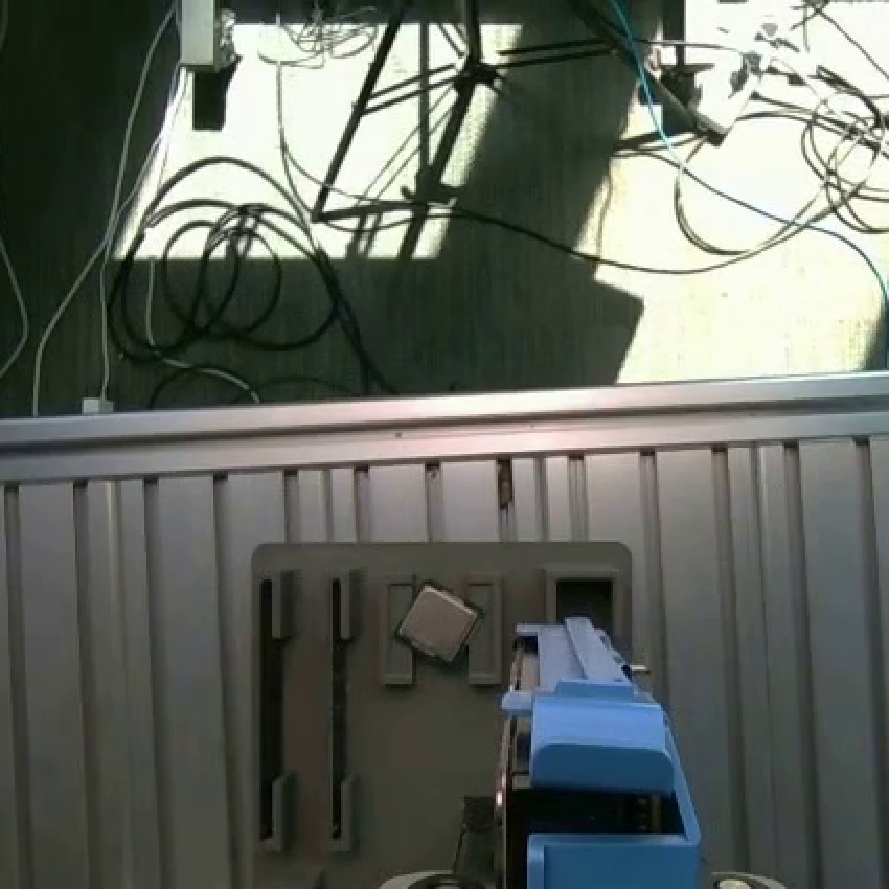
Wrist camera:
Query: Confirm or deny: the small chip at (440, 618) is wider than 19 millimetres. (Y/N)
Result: Y
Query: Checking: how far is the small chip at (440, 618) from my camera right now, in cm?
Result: About 43.8 centimetres.
